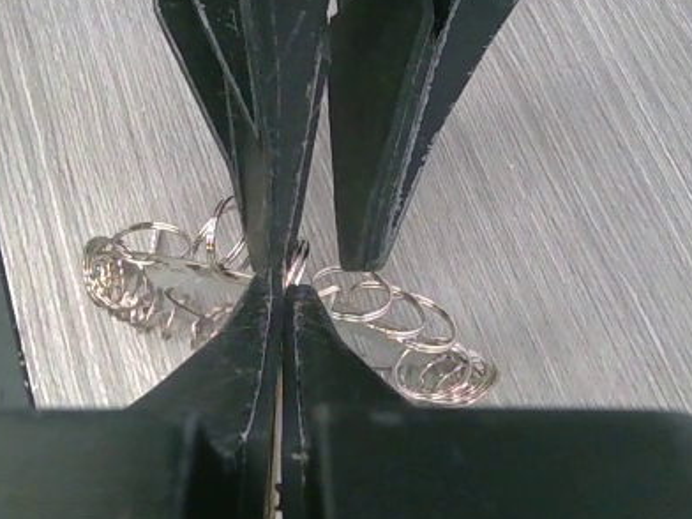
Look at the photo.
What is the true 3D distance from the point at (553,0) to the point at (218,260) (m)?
0.230 metres

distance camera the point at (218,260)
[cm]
32.1 centimetres

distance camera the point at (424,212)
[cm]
34.0 centimetres

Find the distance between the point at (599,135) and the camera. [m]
0.360 metres

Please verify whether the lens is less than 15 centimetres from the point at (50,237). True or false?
false

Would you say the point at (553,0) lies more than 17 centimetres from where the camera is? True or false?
true

